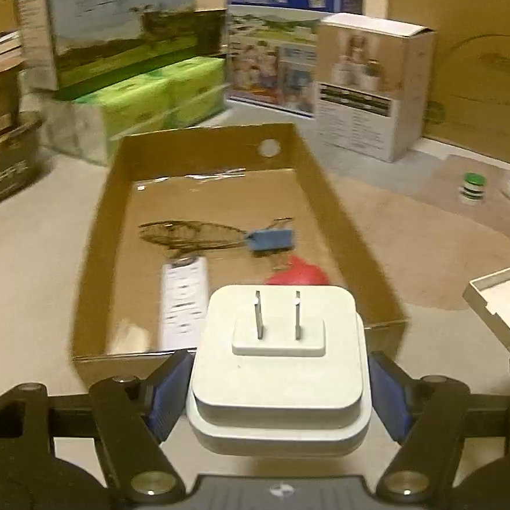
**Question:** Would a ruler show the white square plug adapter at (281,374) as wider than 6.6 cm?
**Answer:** No

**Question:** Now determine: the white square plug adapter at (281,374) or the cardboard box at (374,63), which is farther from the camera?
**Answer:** The cardboard box is the more distant one.

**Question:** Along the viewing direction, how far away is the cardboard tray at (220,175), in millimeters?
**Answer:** I'd estimate 526 mm.

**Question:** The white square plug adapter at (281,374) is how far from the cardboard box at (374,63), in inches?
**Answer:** That's roughly 19.3 in.

